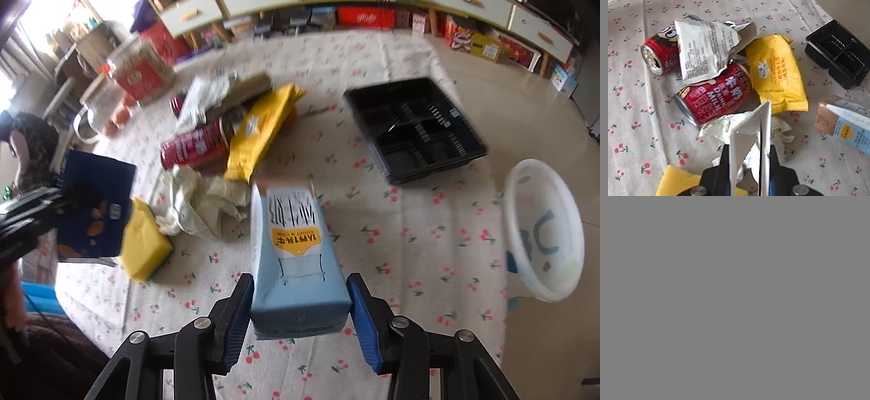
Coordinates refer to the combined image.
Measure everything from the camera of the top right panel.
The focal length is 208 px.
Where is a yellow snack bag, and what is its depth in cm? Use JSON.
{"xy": [779, 73], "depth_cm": 26.6}
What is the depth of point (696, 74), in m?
0.230
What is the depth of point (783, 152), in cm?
24.9
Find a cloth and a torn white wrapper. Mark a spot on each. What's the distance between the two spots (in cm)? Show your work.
Cloth: at (830, 179), depth ≈ 24.4 cm
Torn white wrapper: at (703, 49), depth ≈ 23.3 cm
Difference in the image plane ≈ 22.9 cm
Depth difference = 24.4 − 23.3 = 1.1 cm
Distance = √(difference in the image plane² + depth difference²) = √(22.9² + 1.1²) = 22.9 cm
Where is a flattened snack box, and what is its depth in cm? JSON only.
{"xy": [749, 191], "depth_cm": 22.1}
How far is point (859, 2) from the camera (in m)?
1.230
